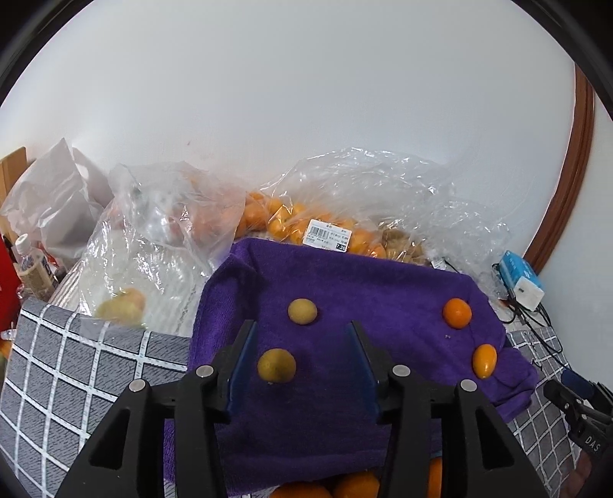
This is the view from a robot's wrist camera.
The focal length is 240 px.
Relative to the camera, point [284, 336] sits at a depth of 19.7 centimeters.
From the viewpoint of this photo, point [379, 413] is 6.4 centimeters away.
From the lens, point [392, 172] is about 32.0 centimeters away.
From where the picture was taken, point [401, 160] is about 31.3 centimeters away.
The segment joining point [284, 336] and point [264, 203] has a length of 19.4 centimeters.
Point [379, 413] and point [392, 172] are 33.8 centimeters apart.
